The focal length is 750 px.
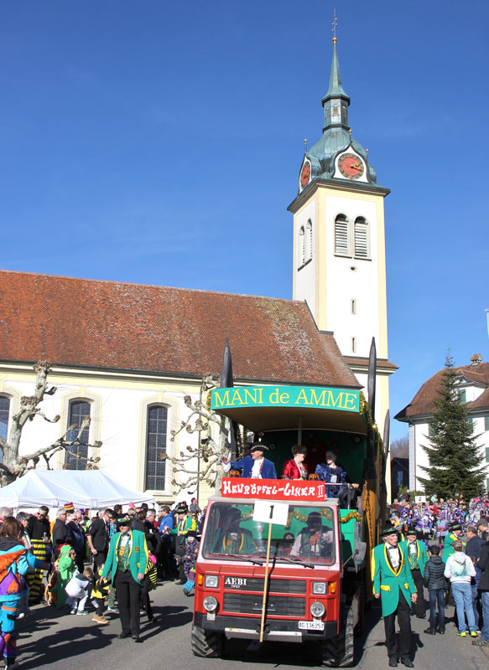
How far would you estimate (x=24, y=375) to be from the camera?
30844 mm

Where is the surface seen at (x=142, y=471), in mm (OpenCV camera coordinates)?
(-4306, 5771, 31578)

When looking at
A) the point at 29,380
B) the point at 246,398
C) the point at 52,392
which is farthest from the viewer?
the point at 29,380

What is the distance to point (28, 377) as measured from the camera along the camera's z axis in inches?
1216

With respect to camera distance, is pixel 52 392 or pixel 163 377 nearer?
pixel 52 392

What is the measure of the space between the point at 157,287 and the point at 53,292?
537 centimetres

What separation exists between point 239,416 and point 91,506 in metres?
8.52

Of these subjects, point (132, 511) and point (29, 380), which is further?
point (29, 380)

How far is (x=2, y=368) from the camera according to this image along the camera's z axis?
30.6 metres

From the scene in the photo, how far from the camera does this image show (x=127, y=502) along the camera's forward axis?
2112 centimetres

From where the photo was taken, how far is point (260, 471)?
10.5 meters

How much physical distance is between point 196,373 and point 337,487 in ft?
72.0

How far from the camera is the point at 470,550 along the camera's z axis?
532 inches

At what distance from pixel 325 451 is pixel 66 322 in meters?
22.8

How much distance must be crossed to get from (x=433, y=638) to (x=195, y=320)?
25811mm

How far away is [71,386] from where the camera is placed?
31.5 metres

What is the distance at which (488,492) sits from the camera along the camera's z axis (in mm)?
48250

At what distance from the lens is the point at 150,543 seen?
1505 centimetres

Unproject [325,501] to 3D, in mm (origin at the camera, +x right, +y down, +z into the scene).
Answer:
(993, 2052, 9250)

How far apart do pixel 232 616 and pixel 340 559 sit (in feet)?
4.68

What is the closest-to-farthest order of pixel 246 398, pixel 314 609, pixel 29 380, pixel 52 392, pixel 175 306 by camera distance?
pixel 314 609, pixel 246 398, pixel 52 392, pixel 29 380, pixel 175 306

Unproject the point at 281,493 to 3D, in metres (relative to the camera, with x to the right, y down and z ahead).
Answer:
(0.46, 1.96, 9.26)

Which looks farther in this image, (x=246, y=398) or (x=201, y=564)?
(x=246, y=398)
